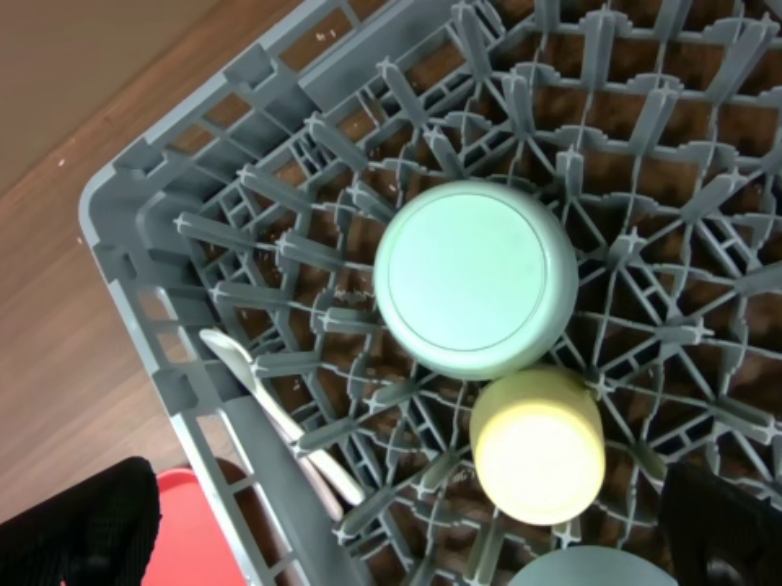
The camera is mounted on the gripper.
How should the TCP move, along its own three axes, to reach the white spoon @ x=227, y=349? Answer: 12 centimetres to the left, 11 centimetres down, 23 centimetres forward
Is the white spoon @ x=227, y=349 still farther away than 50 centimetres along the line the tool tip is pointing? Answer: no
